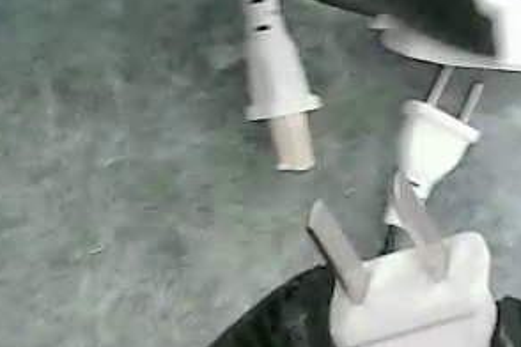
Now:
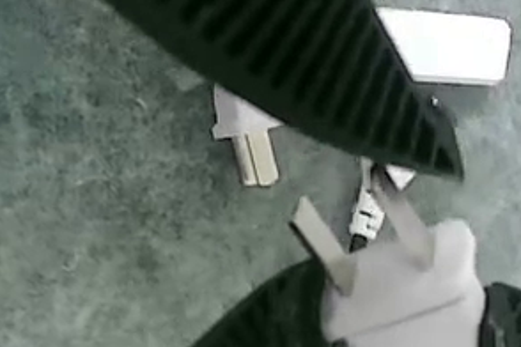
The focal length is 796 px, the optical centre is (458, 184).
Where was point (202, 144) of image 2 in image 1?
[237, 125]
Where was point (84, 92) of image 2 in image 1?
[116, 68]
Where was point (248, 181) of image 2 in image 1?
[282, 165]
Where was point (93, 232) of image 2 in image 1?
[119, 214]
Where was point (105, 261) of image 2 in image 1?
[131, 244]
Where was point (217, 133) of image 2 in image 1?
[252, 114]
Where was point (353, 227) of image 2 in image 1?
[387, 217]
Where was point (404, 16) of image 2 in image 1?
hidden
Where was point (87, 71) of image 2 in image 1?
[121, 46]
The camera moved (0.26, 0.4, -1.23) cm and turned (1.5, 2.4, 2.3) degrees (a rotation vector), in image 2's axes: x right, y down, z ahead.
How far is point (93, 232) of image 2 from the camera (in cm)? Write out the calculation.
Match in image 1: (119, 214)
Lens distortion: small
Without the rotation = (119, 214) rotated by (-1.5, -2.4, -2.3) degrees = (80, 250)
Shift in y = 250 - 232 = 18 px
Pixels from centre = 250 - 184 = 66 px
Depth = (focal length × move down - pixels from centre × move ahead) / shift = (796 × 0.4 - 66 × (-1.23)) / 18 = (318.4 - (-81.18)) / 18 = 399.58 / 18 = 22.2 cm
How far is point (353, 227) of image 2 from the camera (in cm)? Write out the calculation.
Match in image 1: (387, 217)
Lens distortion: small
Without the rotation = (387, 217) rotated by (-1.5, -2.4, -2.3) degrees = (355, 242)
Shift in y = 242 - 227 = 15 px
Pixels from centre = 242 - 184 = 58 px
Depth = (focal length × move down - pixels from centre × move ahead) / shift = (796 × 0.4 - 58 × (-1.23)) / 15 = (318.4 - (-71.34)) / 15 = 389.74 / 15 = 26.0 cm
